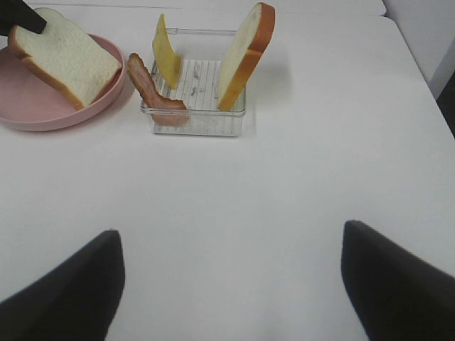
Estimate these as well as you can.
(1) Is the bacon strip at (138,72) positioned to the left or right of the gripper in this frame?
Solution: left
(2) In the wrist cam view, is the bacon strip at (138,72) up or down from where the gripper points, and by how much?
Solution: up by 14 mm
(3) Estimate the distance between the camera and the bacon strip at (138,72).
Solution: 437 mm
